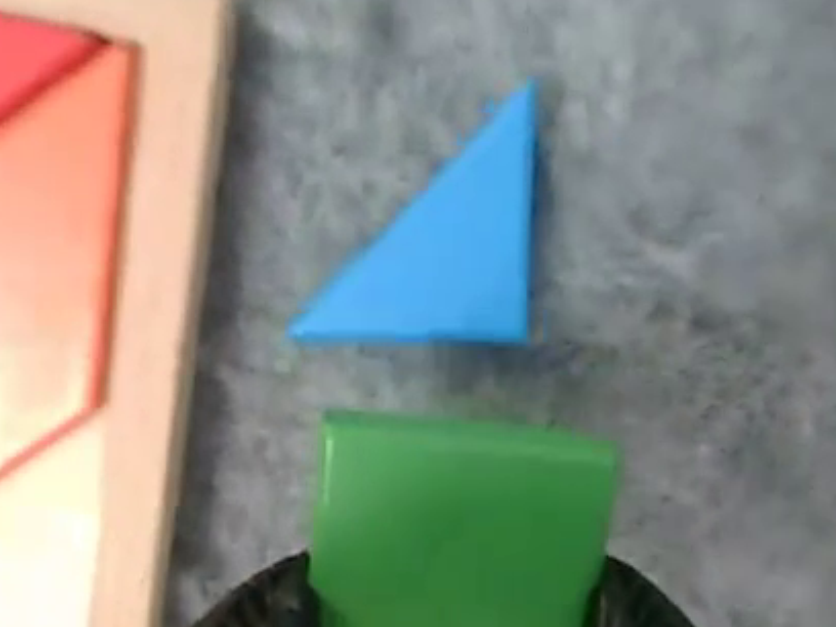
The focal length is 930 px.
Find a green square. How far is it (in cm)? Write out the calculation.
Position in the image: (457, 560)
Endpoints: (312, 546), (599, 572)
Apparent size = sqrt((599 - 312)**2 + (572 - 546)**2) = 288 px
Physical size ~ 3.6 cm
Depth = focal length * physical size / apparent size = 930 * 3.6 / 288 = 11.6 cm
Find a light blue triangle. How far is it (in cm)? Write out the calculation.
Position in the image: (445, 244)
Endpoints: (407, 206), (529, 321)
Apparent size = sqrt((529 - 407)**2 + (321 - 206)**2) = 168 px
Physical size ~ 2.3 cm
Depth = focal length * physical size / apparent size = 930 * 2.3 / 168 = 12.7 cm
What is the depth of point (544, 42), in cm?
12.7
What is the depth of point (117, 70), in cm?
11.9
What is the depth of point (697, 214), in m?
0.13
